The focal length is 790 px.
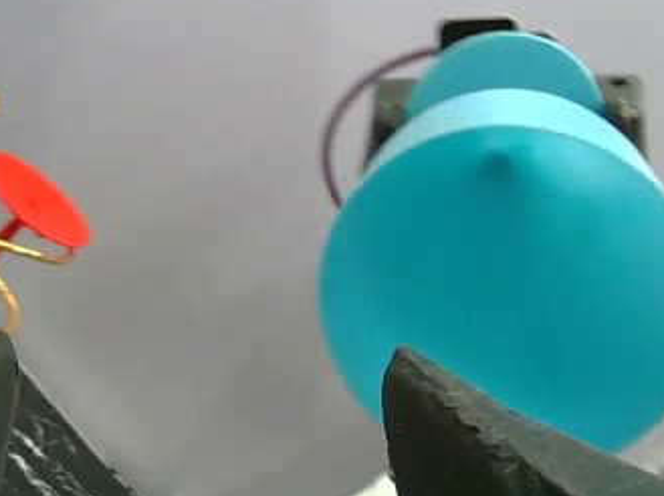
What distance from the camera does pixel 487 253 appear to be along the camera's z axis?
0.175 metres

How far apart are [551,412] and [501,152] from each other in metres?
0.058

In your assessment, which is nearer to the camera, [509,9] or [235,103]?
[509,9]

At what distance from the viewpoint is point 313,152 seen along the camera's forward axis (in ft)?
2.769

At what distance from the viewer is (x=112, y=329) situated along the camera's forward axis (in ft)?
2.998

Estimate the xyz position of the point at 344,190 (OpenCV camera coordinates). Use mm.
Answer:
(11, -60, 847)

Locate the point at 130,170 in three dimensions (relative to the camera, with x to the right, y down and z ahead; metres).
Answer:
(-0.230, -0.089, 0.881)

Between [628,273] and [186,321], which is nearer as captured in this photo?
[628,273]

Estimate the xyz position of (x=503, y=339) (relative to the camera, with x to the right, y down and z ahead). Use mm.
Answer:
(37, 20, 181)

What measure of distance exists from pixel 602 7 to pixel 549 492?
0.775m

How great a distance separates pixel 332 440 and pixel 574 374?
2.450 ft

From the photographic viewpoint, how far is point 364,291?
182mm

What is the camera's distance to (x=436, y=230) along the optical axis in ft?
0.580

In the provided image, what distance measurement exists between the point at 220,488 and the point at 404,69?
519 millimetres

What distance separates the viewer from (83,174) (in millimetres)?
890

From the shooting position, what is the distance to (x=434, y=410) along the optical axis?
11.4 centimetres

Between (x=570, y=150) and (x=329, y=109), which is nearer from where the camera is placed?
(x=570, y=150)

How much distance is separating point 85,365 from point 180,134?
0.999 feet

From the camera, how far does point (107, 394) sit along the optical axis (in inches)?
36.44

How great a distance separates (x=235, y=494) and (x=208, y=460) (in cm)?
5.1

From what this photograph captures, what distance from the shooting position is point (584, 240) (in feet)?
0.557

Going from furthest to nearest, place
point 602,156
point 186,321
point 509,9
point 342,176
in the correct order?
point 186,321, point 342,176, point 509,9, point 602,156

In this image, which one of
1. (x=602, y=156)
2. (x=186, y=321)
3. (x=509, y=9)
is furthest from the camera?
(x=186, y=321)
